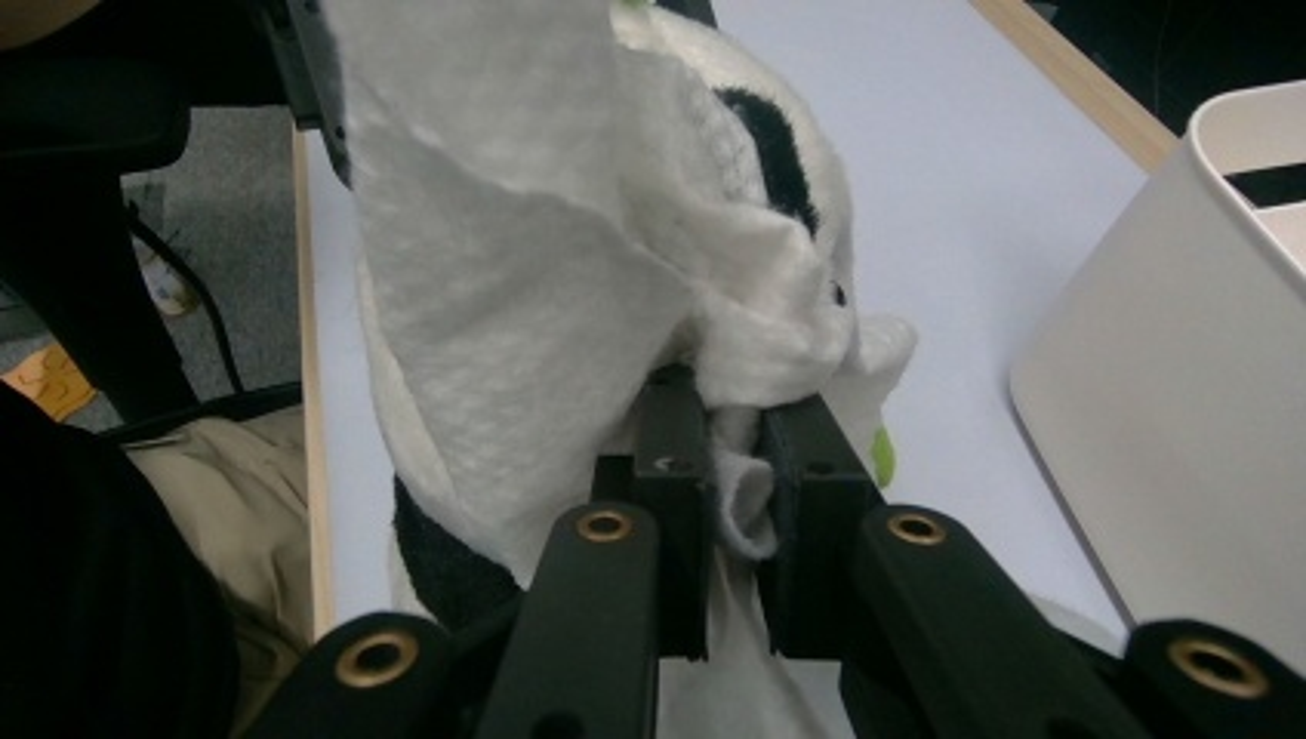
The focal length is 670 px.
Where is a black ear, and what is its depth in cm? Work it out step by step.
Position in the image: (759, 115)
Opposite edges: (745, 91), (815, 235)
Size in pixels = sqrt((815 - 745)^2 + (235 - 91)^2) = 160 px
Actual size ≈ 2.5 cm
Distance from the camera = focal length * actual size / size in pixels = 670 * 2.5 / 160 = 10.5 cm
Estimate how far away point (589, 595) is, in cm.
6.0
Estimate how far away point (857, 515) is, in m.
0.074
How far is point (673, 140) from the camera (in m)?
0.092
